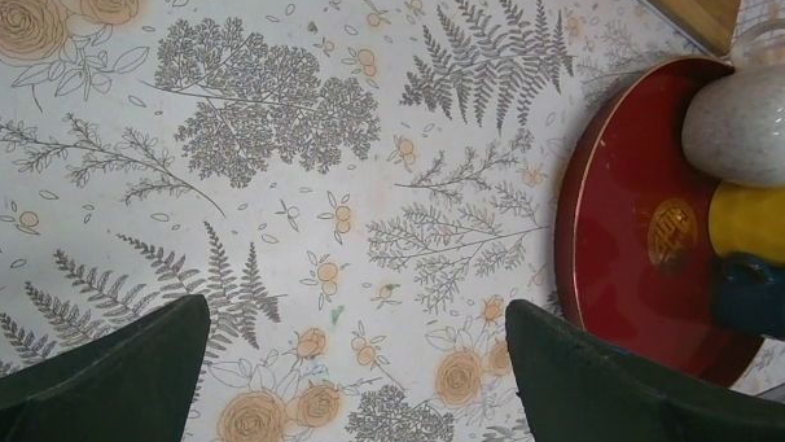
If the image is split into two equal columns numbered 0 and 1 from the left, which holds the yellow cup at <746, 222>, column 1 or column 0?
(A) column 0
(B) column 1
(B) column 1

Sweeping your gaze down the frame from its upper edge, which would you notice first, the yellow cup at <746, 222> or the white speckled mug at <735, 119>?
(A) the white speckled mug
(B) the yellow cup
(A) the white speckled mug

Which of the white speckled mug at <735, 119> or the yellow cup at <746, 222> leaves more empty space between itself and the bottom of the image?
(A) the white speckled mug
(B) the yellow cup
(A) the white speckled mug

